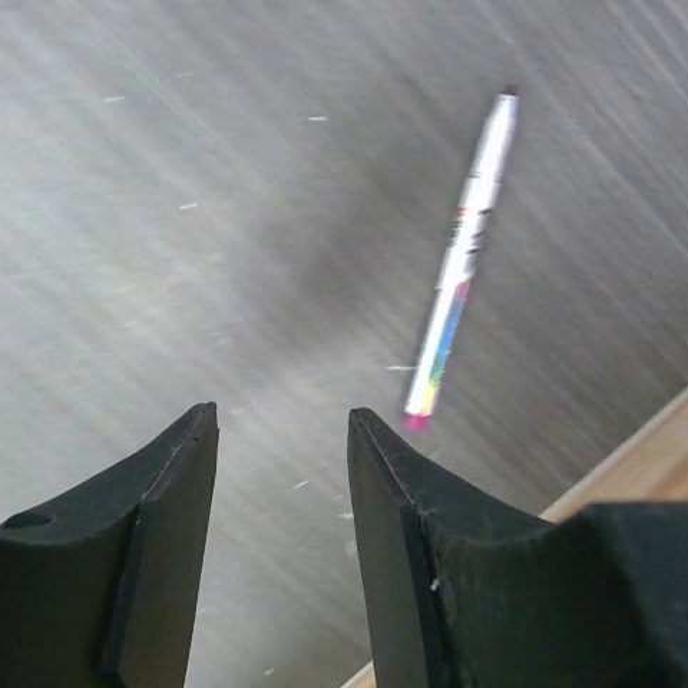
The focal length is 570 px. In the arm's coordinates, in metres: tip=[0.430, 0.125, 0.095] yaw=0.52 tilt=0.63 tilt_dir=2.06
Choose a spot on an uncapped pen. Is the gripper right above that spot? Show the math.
Uncapped pen: pixel (462, 274)
Where the gripper would land: (279, 346)
Gap right in the image ≈ 0.071 m
Gap up in the image ≈ 0.030 m
Image right, in the arm's axes = (cos(yaw), sin(yaw)) = (cos(0.52), sin(0.52)) = (0.868, 0.497)
Image up, in the arm's axes = (-sin(yaw), cos(yaw)) = (-0.497, 0.868)
Move = gap right · image right + gap up · image up = 0.071 · (0.868, 0.497) + 0.030 · (-0.497, 0.868) = (0.047, 0.061) m
Goal = tip + move = (0.430, 0.125) + (0.047, 0.061) = (0.477, 0.186) m
Length of the move = √(0.047² + 0.061²) = 0.077 m
Lined up (within 0.02 m)? 0.077 ≥ 0.02, so no
